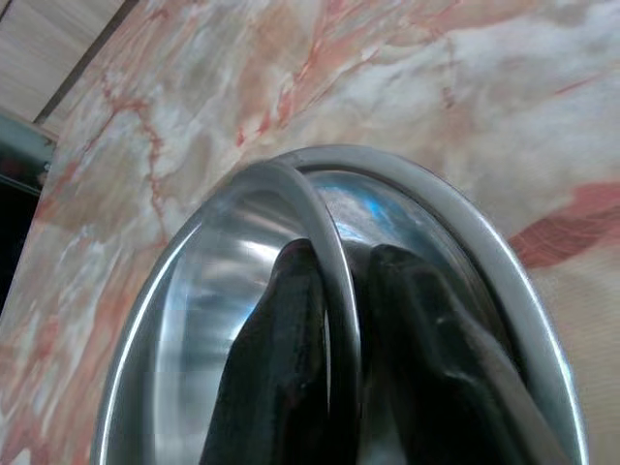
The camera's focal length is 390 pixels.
camera depth of the spot at (93,40) - 85.0cm
foreground pick, the spot at (174,280) vs the spot at (513,196) - the spot at (513,196)
the spot at (360,331) distance to camera - 7.6cm
camera range to the spot at (298,83) - 22.9cm
the spot at (73,211) observed depth - 42.7cm
the spot at (396,87) range from camera - 17.3cm
distance the spot at (396,87) to the spot at (513,196) - 8.5cm
